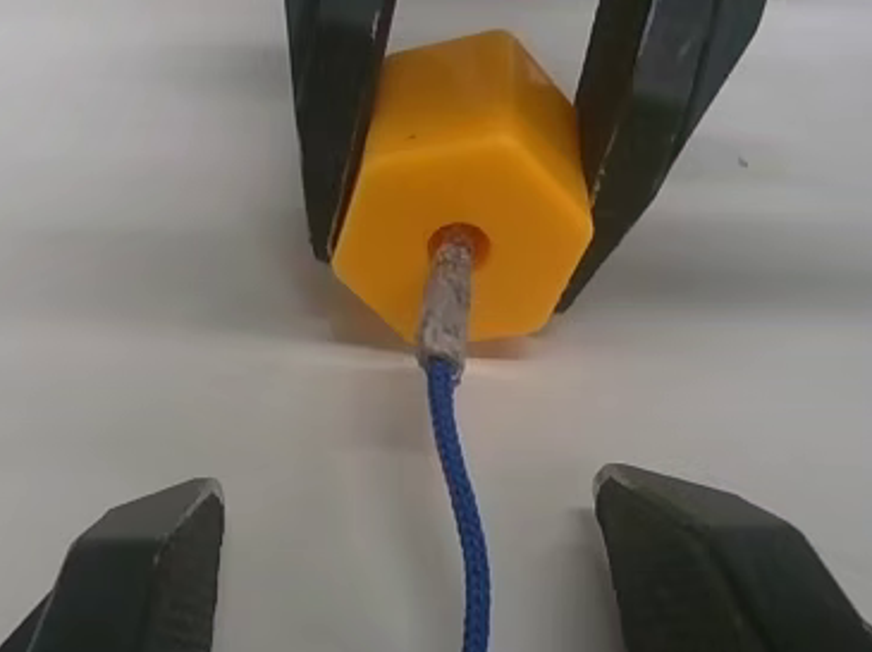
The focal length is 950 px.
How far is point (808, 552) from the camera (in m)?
0.07
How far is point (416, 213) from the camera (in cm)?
10.7
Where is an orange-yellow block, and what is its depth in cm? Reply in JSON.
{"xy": [474, 130], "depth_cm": 10.1}
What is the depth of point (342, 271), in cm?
11.6
